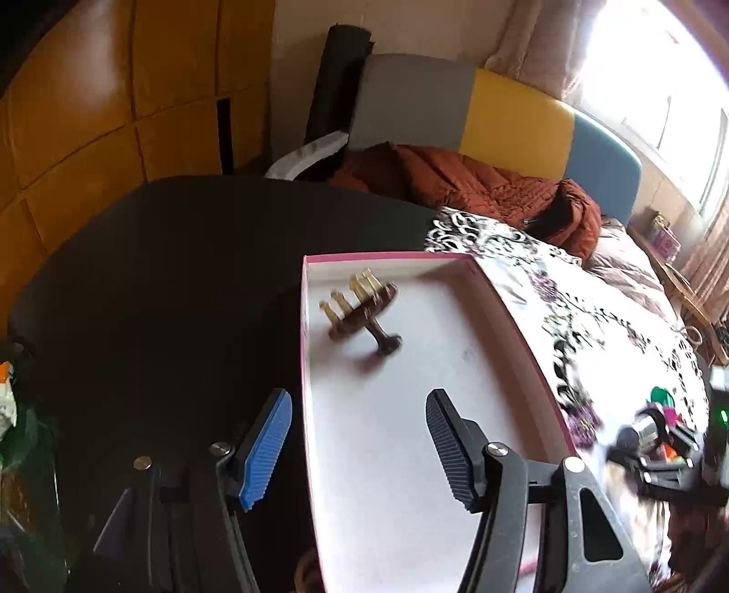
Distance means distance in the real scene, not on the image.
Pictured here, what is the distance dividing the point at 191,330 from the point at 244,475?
20.9 centimetres

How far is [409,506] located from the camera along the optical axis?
15.2cm

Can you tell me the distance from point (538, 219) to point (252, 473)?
29.45 inches

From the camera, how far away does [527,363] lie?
210mm

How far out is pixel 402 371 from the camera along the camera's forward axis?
0.22 meters

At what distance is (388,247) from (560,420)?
0.883 feet

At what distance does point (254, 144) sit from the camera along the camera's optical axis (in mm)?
1015

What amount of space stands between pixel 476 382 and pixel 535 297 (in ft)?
0.61

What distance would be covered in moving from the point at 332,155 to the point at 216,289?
2.383 ft

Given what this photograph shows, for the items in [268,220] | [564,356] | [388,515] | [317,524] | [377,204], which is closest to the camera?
[317,524]

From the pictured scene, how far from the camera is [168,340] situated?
0.22 m

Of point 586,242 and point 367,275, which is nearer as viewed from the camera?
point 367,275

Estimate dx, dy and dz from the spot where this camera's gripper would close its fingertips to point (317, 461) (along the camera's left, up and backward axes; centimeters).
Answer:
(2.7, -6.1, -3.9)

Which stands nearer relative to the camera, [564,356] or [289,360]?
[289,360]

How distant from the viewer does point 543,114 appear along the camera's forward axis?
0.58 metres

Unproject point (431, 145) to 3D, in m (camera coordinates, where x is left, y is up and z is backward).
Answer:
(-0.238, 0.563, -0.763)

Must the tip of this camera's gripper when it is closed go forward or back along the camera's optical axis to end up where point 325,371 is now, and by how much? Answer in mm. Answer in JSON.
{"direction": "forward", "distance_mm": 86}

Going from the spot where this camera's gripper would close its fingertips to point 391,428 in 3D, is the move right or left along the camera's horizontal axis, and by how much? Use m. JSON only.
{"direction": "right", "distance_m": 0.024}

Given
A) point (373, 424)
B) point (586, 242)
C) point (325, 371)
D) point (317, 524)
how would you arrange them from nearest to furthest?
point (317, 524), point (373, 424), point (325, 371), point (586, 242)

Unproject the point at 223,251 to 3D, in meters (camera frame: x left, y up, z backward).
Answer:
(0.167, 0.084, -0.311)

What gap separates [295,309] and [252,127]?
1141mm

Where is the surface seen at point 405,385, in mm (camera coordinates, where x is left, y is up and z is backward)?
(-37, -53, -214)

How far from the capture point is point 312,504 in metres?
0.13

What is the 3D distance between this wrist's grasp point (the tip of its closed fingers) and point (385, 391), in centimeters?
8.5

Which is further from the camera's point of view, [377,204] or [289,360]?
[377,204]

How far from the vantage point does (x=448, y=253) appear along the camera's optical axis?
0.950 feet

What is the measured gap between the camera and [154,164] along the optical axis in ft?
1.93
